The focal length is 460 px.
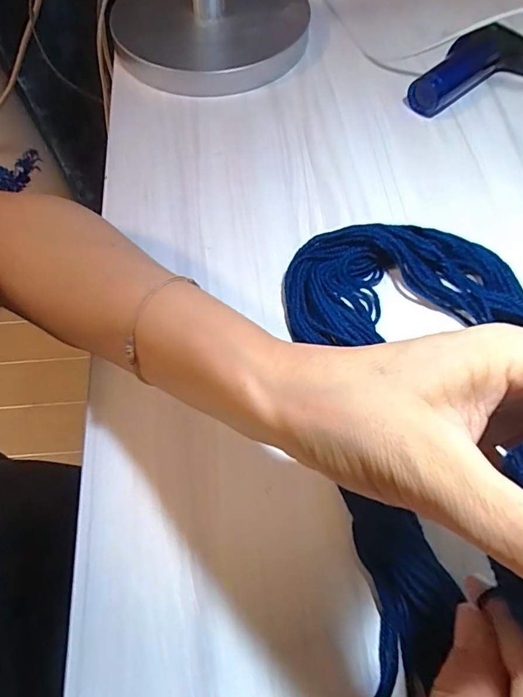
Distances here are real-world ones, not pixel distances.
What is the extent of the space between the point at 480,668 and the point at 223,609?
109mm

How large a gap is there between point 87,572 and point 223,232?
208 mm

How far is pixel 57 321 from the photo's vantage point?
0.756ft

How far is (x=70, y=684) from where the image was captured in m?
0.202

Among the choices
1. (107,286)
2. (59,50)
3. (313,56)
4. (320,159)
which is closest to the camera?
(107,286)

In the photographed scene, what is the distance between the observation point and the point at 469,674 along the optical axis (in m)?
0.149

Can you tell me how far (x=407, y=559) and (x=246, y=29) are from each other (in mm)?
399

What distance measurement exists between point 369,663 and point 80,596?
0.427ft

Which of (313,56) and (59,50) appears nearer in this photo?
(313,56)

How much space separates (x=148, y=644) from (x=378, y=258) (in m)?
0.233

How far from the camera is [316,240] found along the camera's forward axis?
28.2cm

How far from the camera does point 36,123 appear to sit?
743 millimetres

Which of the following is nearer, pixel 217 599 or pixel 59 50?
pixel 217 599

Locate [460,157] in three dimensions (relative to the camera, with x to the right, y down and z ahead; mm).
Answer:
(151, -147, 347)

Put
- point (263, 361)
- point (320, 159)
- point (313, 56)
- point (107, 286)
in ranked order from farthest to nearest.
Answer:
point (313, 56) → point (320, 159) → point (107, 286) → point (263, 361)

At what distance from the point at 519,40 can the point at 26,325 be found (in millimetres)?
1158

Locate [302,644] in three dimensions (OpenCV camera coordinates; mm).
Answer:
(17, 128, 214)

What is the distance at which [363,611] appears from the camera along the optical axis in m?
0.217

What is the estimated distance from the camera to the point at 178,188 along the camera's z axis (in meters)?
0.319

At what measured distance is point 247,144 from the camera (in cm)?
33.4

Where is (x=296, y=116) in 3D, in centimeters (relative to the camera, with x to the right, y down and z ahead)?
(2.8, -18.6, 35.3)

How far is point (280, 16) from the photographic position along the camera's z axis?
369 millimetres

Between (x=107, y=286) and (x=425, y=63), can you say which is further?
(x=425, y=63)
